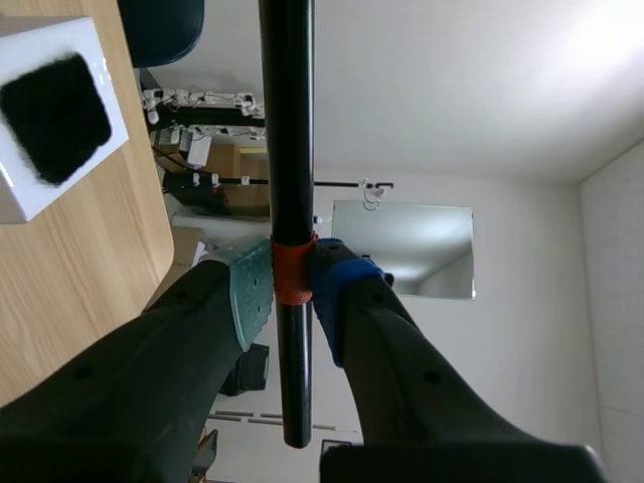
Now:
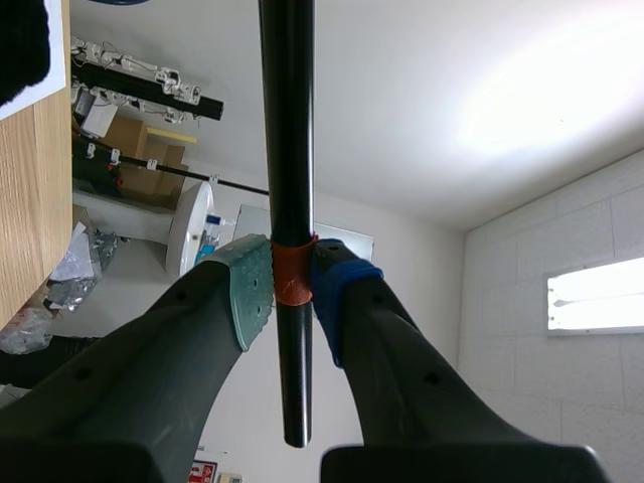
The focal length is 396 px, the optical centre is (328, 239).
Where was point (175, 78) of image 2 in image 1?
[250, 100]
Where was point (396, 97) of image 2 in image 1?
[461, 59]
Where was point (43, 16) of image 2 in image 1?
[97, 98]
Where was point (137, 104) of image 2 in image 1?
[225, 130]
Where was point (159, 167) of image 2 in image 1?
[253, 181]
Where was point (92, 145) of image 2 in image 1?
[196, 174]
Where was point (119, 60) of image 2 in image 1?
[203, 98]
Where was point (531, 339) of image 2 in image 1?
out of view
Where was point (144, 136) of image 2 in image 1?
[238, 156]
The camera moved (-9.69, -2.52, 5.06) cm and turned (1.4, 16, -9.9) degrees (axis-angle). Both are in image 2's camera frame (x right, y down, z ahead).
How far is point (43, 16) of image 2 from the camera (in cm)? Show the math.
Match in image 1: (97, 98)
Lens distortion: small
Without the rotation = (97, 98) rotated by (-1.4, -16, 9.9) degrees = (-44, 21)
Disparity in x = -44 - 43 = -87 px
Pixels from centre = -44 - 328 = -372 px
Depth = (focal length * move right - pixels from centre * move ahead) / disparity = (396 * (-9.69) - (-372) * 5.06) / (-87) = (-3837.24 - (-1882.32)) / (-87) = -1954.92 / (-87) = 22.5 cm
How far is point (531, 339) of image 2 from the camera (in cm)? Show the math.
Match in image 1: out of view, so can't triangulate
Depth ≈ 205.2 cm
